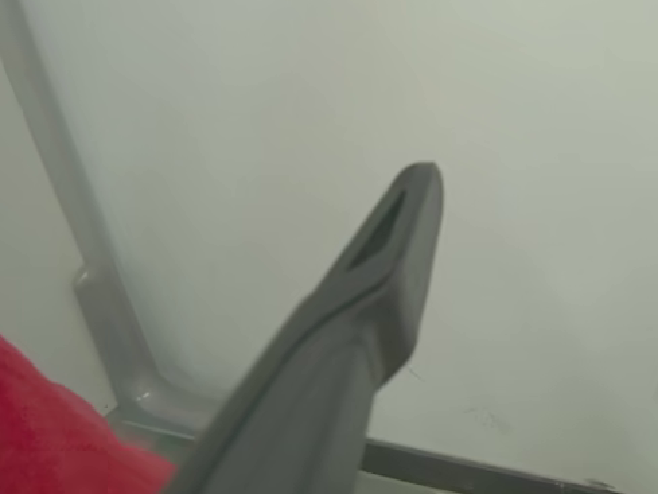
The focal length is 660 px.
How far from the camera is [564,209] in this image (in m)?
0.474

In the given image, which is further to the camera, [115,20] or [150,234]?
[150,234]

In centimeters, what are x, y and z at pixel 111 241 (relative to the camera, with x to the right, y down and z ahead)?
(-22.7, -1.0, 82.9)

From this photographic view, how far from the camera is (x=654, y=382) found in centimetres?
50.7

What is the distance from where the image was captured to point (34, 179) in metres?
0.761

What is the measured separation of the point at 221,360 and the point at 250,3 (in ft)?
1.384

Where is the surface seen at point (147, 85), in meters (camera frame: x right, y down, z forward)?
(-0.162, -0.150, 0.674)

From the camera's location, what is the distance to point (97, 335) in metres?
0.830

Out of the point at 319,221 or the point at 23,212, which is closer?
the point at 319,221

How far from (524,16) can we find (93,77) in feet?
1.482

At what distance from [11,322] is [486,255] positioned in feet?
1.567

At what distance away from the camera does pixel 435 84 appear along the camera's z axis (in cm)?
48.6

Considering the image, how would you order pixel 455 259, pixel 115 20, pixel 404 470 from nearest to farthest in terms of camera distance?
1. pixel 455 259
2. pixel 115 20
3. pixel 404 470

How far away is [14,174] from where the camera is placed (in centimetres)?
74.5

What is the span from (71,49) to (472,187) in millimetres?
422

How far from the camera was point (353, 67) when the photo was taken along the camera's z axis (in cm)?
52.5

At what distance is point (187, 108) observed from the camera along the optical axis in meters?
0.657

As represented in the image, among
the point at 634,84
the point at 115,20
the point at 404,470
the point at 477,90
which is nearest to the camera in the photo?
the point at 634,84

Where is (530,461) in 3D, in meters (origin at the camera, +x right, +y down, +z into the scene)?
(0.189, 0.206, 0.639)

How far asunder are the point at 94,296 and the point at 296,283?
23.9 cm

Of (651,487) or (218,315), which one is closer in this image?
(651,487)

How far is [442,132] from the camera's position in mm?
505

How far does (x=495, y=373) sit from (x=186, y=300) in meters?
0.362
